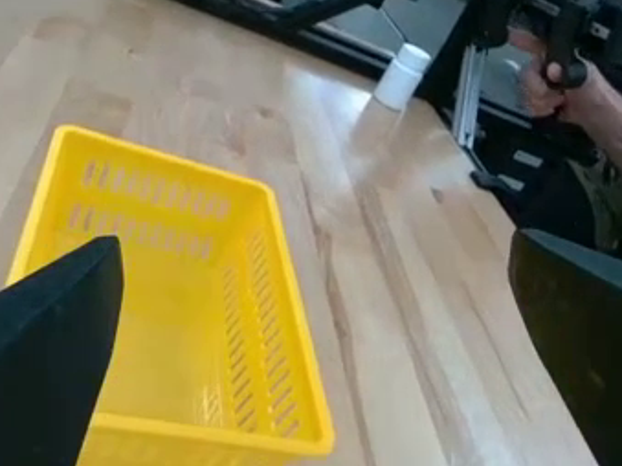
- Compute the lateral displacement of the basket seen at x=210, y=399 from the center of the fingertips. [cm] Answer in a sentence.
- The side-to-side move that centers the gripper on the basket seen at x=210, y=399 is 3.1 cm to the left.
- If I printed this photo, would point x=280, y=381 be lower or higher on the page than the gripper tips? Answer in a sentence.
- In the photo, point x=280, y=381 appears lower than the gripper tips.
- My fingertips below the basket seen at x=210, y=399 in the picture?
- No.
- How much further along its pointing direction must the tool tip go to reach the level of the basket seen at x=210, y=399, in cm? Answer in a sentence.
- In the gripper's forward direction, the gap from the tips to the basket seen at x=210, y=399 measures 10.9 cm.
